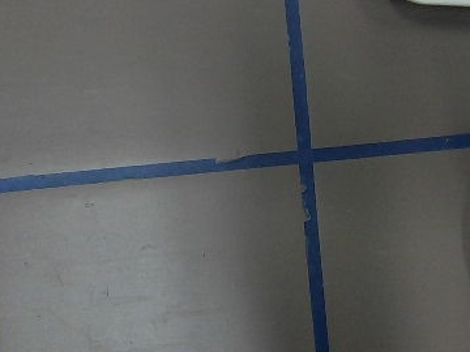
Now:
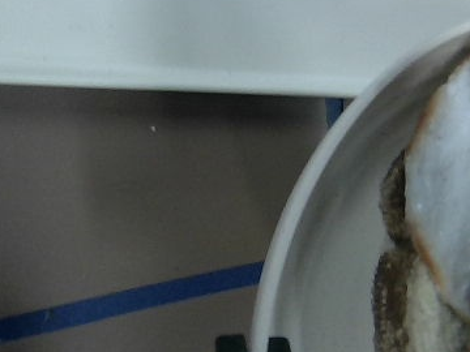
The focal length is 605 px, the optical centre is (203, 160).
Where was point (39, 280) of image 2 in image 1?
[442, 120]
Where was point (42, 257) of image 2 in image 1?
[444, 107]
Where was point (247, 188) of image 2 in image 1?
out of view
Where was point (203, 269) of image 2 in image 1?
out of view
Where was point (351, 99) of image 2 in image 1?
out of view
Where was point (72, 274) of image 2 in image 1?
[460, 118]
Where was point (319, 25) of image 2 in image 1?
out of view
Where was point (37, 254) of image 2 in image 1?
[442, 105]
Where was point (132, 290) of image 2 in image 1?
out of view
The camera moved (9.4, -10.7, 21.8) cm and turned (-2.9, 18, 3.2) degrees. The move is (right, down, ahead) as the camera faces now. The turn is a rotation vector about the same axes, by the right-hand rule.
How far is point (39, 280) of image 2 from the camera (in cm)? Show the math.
Match in image 1: (442, 120)
Lens distortion: small
Corrected for the turn = (442, 120) rotated by (2.9, -18, -3.2) degrees = (238, 85)
Shift in x = 238 − 39 = 199 px
Pixels from centre = 238 − 203 = 35 px
Depth = (focal length × move right − pixels from centre × move ahead) / shift = (605 × 9.4 − 35 × 21.8) / 199 = (5687 − 763) / 199 = 4924 / 199 = 24.7 cm
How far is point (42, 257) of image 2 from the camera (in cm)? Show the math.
Match in image 1: (444, 107)
Lens distortion: small
Corrected for the turn = (444, 107) rotated by (2.9, -18, -3.2) degrees = (239, 73)
Shift in x = 239 − 42 = 197 px
Pixels from centre = 239 − 203 = 36 px
Depth = (focal length × move right − pixels from centre × move ahead) / shift = (605 × 9.4 − 36 × 21.8) / 197 = (5687 − 784.8) / 197 = 4902.2 / 197 = 24.9 cm
